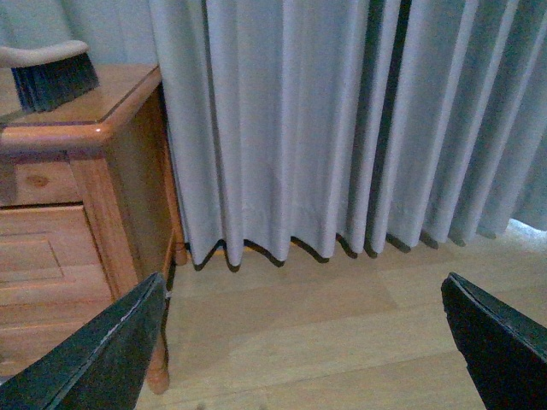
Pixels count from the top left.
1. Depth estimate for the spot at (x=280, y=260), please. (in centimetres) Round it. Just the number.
91
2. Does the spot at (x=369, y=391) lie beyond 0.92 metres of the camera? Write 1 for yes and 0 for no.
0
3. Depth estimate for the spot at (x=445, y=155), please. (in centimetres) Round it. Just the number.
86
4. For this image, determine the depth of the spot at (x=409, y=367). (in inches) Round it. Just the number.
27
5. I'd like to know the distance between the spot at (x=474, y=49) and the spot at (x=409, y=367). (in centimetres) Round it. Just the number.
69
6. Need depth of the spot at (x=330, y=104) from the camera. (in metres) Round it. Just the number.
0.72
